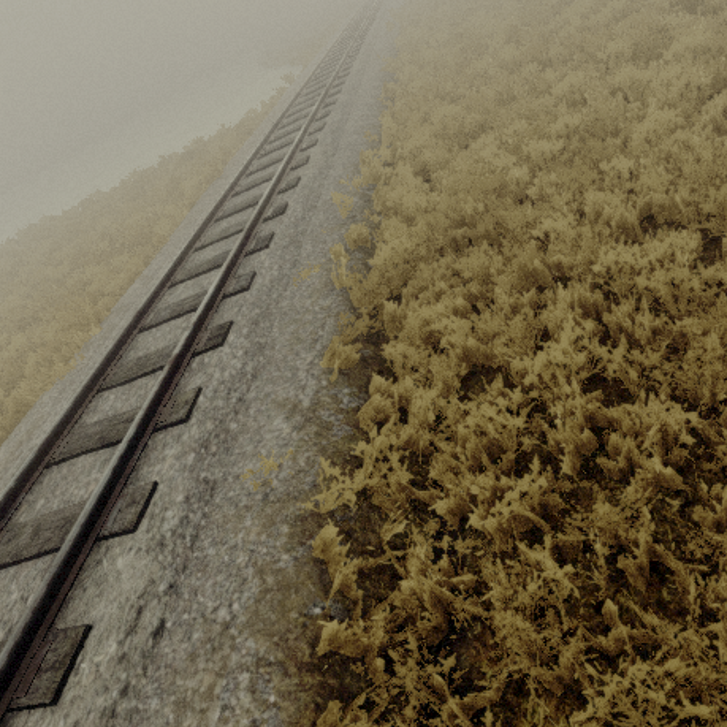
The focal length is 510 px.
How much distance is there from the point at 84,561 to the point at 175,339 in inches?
131

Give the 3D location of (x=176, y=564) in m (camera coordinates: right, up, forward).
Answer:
(-1.46, -1.58, 4.45)

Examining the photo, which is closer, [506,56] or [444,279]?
[444,279]

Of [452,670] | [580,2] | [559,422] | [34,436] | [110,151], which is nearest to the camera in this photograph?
[452,670]

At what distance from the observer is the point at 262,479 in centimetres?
469

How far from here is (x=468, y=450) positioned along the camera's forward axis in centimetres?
409

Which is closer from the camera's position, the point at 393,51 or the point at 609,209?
the point at 609,209

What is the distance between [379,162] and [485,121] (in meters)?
2.21

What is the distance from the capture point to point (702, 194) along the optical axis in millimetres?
4876

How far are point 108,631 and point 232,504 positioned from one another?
116cm

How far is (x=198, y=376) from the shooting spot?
632 cm

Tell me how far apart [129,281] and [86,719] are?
9.85 meters

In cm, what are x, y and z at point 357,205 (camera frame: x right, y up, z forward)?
(-9, 275, 854)

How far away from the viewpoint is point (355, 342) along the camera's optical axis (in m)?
5.89

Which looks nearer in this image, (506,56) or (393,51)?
(506,56)

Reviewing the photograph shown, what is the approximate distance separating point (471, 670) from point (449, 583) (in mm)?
531

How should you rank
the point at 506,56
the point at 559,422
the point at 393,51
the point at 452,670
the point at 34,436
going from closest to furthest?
the point at 452,670 → the point at 559,422 → the point at 34,436 → the point at 506,56 → the point at 393,51

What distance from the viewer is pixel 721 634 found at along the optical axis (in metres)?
2.60

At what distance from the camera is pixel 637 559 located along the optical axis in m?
2.98

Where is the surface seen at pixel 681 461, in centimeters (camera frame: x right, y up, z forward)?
(219, -67, 334)

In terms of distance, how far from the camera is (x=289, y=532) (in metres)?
4.21

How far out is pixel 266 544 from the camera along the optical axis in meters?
4.19

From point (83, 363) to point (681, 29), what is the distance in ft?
37.1
